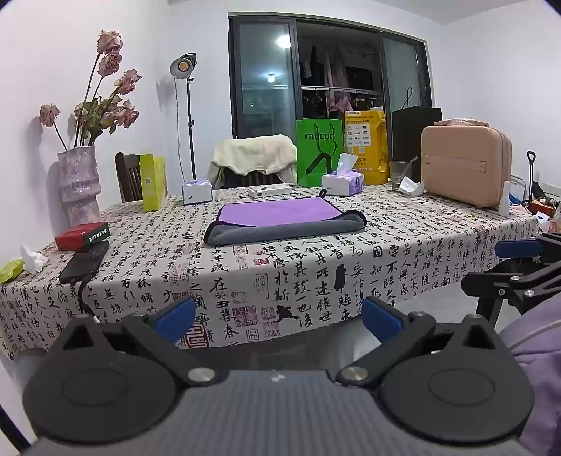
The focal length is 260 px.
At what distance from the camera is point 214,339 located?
372mm

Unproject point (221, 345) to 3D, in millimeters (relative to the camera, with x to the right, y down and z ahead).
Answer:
(-89, 174, 375)

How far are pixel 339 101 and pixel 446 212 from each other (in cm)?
313.1

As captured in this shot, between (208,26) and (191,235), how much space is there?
2384mm

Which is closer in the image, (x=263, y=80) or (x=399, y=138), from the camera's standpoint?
(x=399, y=138)

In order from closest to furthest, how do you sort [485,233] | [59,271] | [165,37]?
[59,271], [485,233], [165,37]

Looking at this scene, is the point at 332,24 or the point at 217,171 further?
the point at 332,24

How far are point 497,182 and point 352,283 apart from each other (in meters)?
0.551

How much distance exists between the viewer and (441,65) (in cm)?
227.6

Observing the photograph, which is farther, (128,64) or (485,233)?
(128,64)

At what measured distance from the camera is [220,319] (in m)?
0.370

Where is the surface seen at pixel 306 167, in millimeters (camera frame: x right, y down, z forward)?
(107, -255, 992)

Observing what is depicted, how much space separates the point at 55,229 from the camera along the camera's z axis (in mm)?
548

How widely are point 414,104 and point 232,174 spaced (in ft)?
7.763

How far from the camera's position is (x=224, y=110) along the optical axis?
211.8 centimetres

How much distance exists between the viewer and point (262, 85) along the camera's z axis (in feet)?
7.402

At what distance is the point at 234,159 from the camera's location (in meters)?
1.709

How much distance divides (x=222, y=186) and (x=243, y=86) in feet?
3.869

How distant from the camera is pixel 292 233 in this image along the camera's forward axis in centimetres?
46.1

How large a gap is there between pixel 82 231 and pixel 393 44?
3363 millimetres

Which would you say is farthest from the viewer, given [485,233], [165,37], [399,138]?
[165,37]

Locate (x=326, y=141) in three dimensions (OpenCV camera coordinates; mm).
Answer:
(183, -356, 963)

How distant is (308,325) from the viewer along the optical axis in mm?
397
